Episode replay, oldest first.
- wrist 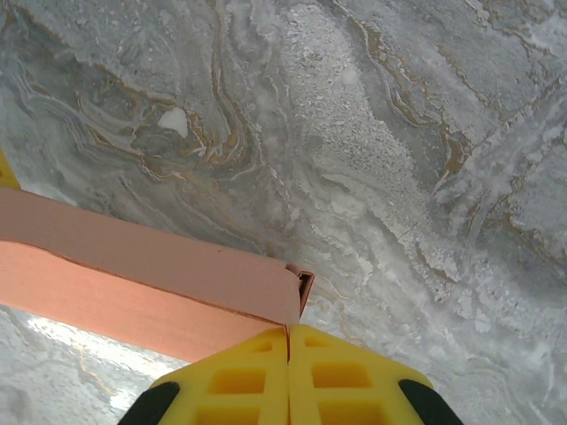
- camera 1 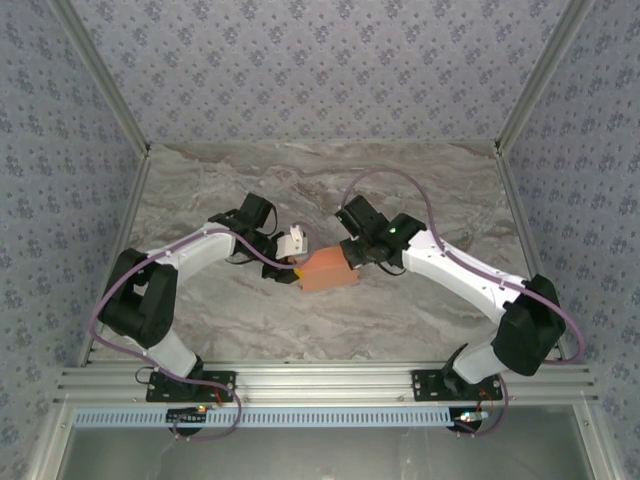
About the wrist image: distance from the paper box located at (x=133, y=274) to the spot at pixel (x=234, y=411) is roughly 59 mm
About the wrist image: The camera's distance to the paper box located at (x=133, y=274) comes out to 103 mm.
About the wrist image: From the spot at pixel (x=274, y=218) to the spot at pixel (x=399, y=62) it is 145 mm.
